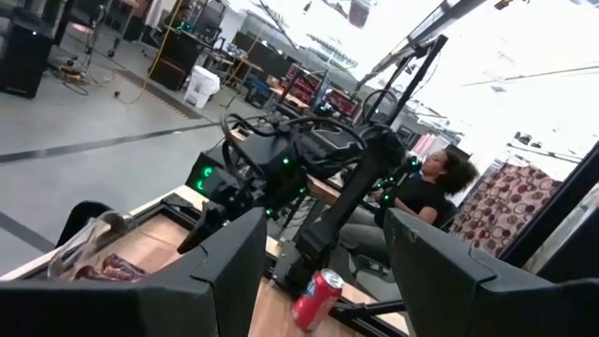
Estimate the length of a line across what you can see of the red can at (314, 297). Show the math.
Physical span ≈ 6.3 cm
Endpoints: (304, 290), (330, 309)
Apparent span = √((330 - 304)² + (309 - 290)²) = 32 px
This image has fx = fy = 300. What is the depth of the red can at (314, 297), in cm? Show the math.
Depth = focal length × physical span / apparent span = 300 × 6.3 / 32 = 59.1 cm
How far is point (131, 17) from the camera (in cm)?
501.0
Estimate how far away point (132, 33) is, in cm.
520.0
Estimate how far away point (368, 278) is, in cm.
203.6
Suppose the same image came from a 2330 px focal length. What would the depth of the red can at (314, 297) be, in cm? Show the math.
Depth = focal length × physical span / apparent span = 2330 × 6.3 / 32 = 458.7 cm
